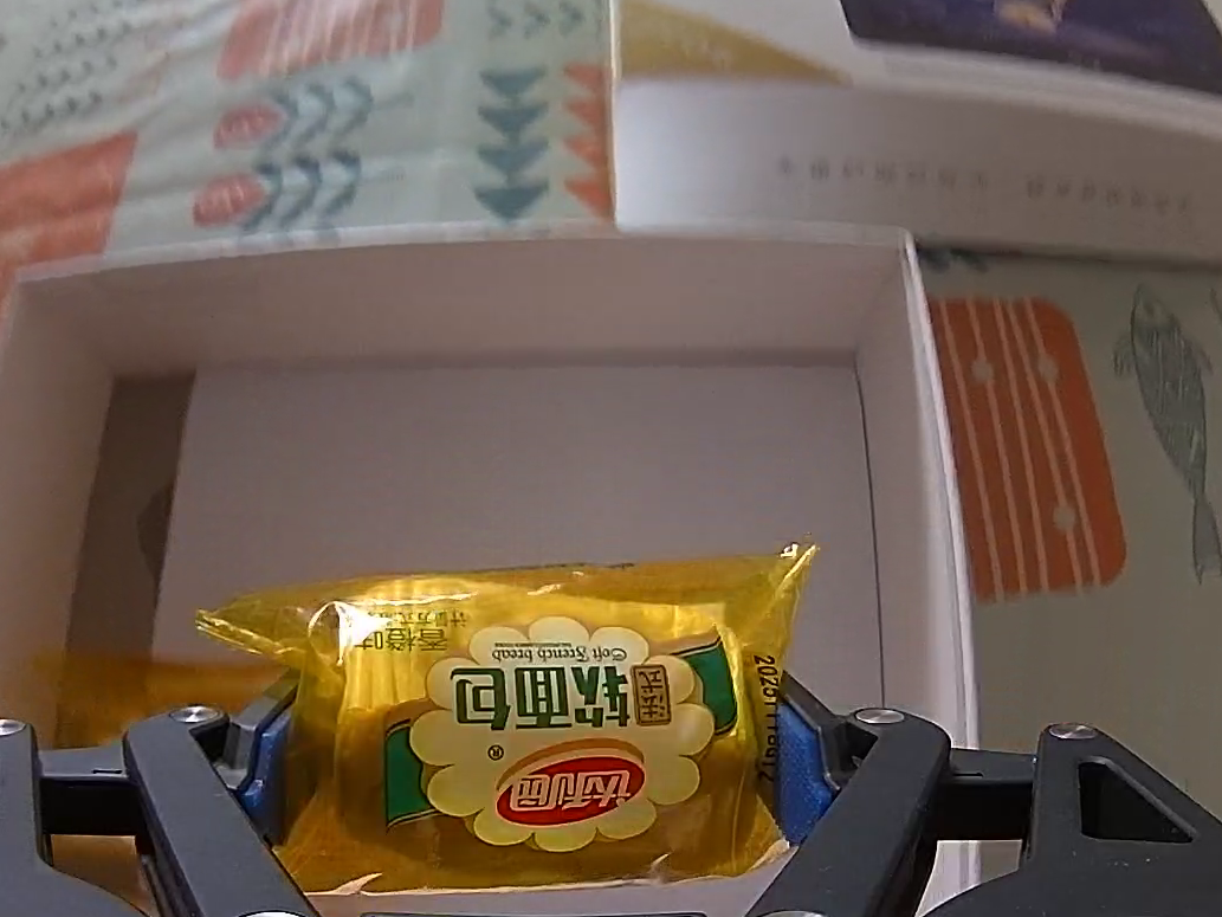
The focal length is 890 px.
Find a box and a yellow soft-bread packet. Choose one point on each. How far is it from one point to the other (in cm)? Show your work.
Box: pixel (950, 38), depth ≈ 19.5 cm
Yellow soft-bread packet: pixel (569, 722), depth ≈ 10.8 cm
Gap across the image ≈ 17.9 cm
Depth gap = 19.5 − 10.8 = 8.7 cm
Distance = √(gap across the image² + depth gap²) = √(17.9² + 8.7²) = 19.9 cm
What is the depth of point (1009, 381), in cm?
23.2
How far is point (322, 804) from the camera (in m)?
0.109
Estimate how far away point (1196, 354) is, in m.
0.230
